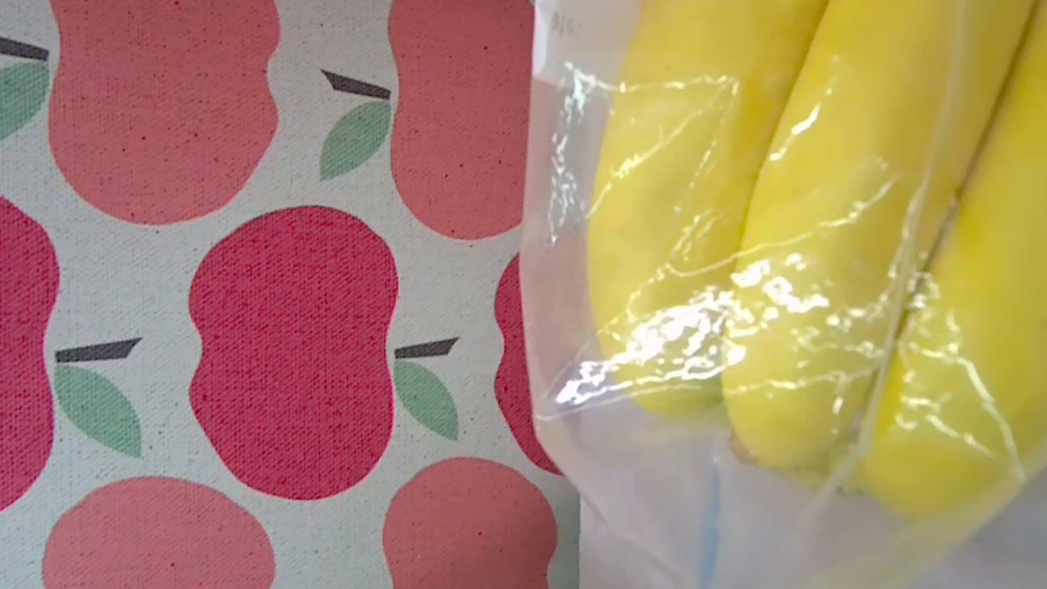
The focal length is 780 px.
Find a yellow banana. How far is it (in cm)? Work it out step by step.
Pixel: (896, 93)
Edges: (817, 28), (995, 102)
Apparent size = √((995 − 817)² + (102 − 28)²) = 193 px
Real size ≈ 2.6 cm
Distance = focal length × real size ÷ apparent size = 780 × 2.6 ÷ 193 = 10.5 cm
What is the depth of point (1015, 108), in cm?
11.0
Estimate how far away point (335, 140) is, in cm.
55.2
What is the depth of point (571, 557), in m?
0.618
